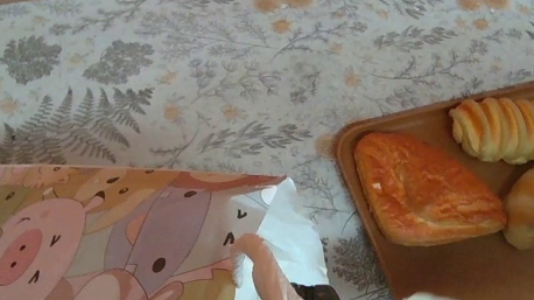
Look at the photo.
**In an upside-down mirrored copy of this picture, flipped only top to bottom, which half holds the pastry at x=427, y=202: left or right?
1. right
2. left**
1. right

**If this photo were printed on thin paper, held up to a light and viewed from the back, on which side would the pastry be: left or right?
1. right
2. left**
2. left

